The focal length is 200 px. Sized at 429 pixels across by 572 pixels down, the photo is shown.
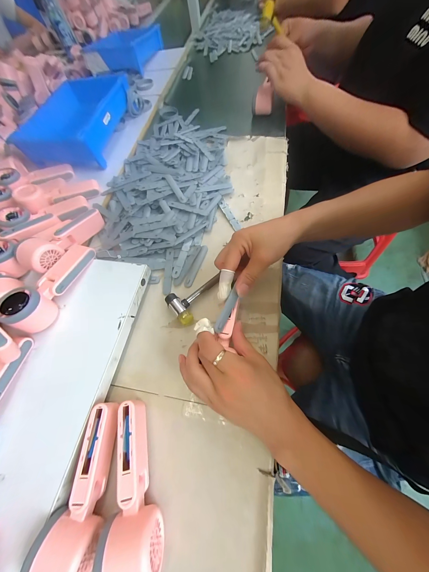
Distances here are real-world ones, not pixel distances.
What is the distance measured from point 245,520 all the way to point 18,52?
2.118 m

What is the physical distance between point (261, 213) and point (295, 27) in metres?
0.542

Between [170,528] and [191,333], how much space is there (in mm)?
235

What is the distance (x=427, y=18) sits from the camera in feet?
1.272

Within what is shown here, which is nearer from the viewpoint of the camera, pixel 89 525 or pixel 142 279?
pixel 89 525

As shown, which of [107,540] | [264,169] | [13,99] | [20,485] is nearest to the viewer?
[107,540]

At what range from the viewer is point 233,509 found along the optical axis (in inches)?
9.36

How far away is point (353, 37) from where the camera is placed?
585mm

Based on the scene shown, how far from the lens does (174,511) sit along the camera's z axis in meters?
0.249

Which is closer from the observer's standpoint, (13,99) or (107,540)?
(107,540)

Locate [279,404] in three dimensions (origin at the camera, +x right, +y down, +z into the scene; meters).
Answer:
(0.073, 0.133, 0.227)

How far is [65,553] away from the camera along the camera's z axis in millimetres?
205

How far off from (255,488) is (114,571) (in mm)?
155

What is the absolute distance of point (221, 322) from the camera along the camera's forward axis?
28.5 centimetres

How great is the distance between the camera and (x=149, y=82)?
721mm

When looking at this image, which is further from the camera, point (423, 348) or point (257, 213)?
point (257, 213)

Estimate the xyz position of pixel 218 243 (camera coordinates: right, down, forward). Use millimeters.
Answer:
(7, -85, 410)

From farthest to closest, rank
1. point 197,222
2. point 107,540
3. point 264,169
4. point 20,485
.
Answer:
point 264,169, point 197,222, point 20,485, point 107,540

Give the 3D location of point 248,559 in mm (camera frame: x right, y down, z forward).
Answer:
(38, 303, 223)

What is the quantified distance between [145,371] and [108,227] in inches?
12.27

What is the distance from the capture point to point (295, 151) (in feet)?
2.478

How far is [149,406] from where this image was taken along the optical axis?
0.983 feet

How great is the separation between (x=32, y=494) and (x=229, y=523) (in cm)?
23.7
